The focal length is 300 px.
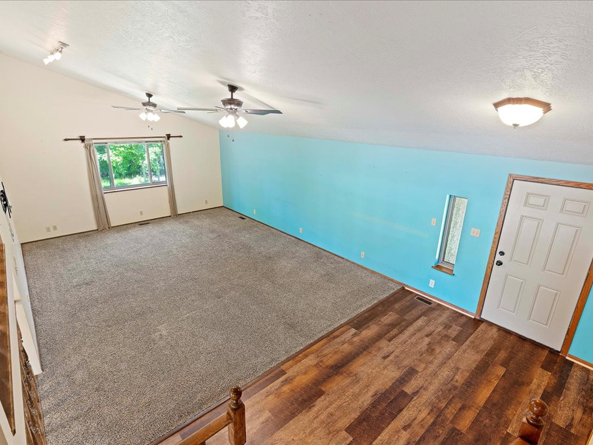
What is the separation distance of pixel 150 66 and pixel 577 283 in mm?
5392

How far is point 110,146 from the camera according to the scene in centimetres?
697

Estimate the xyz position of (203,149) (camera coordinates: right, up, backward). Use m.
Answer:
(-2.57, 2.02, -8.35)

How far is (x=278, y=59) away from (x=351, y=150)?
334cm

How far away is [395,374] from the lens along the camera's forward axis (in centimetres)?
328

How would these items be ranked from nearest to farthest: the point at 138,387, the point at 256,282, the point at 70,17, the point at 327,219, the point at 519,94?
1. the point at 519,94
2. the point at 70,17
3. the point at 138,387
4. the point at 256,282
5. the point at 327,219

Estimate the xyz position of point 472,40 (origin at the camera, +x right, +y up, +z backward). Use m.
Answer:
(0.84, 0.87, -1.45)

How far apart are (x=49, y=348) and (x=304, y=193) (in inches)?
188

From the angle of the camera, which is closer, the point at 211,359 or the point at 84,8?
the point at 84,8

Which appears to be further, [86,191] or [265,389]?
[86,191]

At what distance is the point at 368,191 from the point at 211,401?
392cm

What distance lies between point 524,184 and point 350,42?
3184 millimetres

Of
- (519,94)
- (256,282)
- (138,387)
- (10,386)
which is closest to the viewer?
(10,386)

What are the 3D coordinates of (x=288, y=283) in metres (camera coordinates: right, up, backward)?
(-0.14, -1.02, -5.12)

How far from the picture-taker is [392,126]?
3.54 metres

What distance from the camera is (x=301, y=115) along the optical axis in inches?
165

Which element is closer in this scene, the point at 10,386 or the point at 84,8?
the point at 10,386

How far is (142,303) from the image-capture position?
4.46 metres

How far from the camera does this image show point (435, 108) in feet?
8.35

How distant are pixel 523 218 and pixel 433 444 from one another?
279cm

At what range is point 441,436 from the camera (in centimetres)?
264

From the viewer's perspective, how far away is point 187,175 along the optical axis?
8229 mm

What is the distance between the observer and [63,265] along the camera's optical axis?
5446 millimetres
